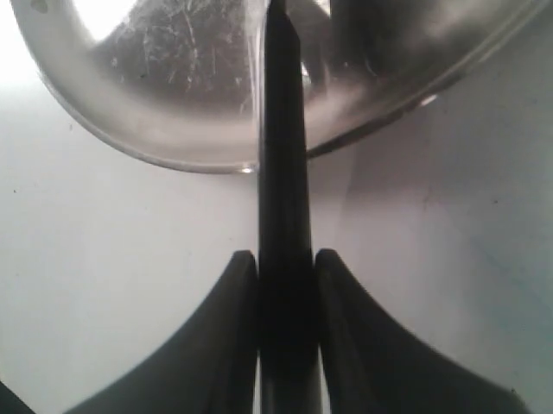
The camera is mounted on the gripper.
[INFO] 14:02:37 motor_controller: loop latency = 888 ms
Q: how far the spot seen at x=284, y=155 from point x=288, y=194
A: approximately 11 mm
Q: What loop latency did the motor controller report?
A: The motor controller reported a loop latency of 888 ms.
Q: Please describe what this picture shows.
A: A long, thin black object is near the gripper's dark fingers, reaching over a shiny, scratched metal item with a curved rim on a pale surface.
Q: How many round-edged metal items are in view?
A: Just one.
